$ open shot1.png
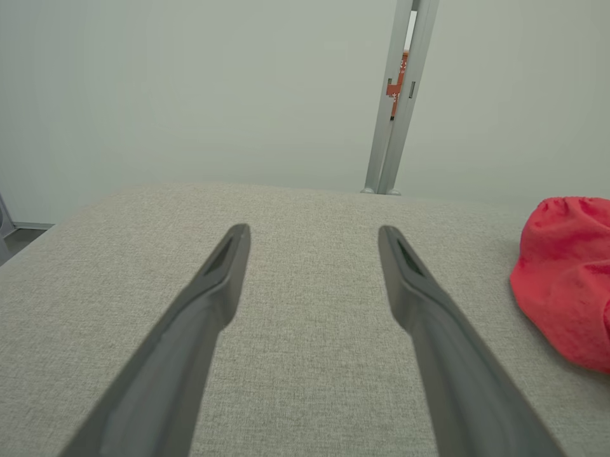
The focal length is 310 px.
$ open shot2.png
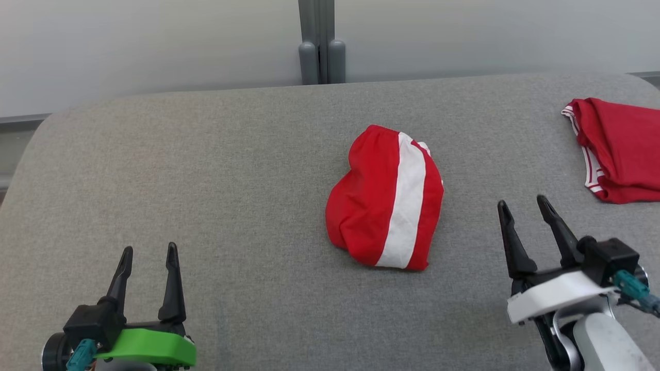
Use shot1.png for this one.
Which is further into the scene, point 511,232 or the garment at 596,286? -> Farther: point 511,232
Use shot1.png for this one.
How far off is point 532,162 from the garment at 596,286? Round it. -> Just about 67cm.
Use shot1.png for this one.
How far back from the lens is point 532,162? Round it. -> Its depth is about 75cm.
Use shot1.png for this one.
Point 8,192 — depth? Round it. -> It's 79cm away.
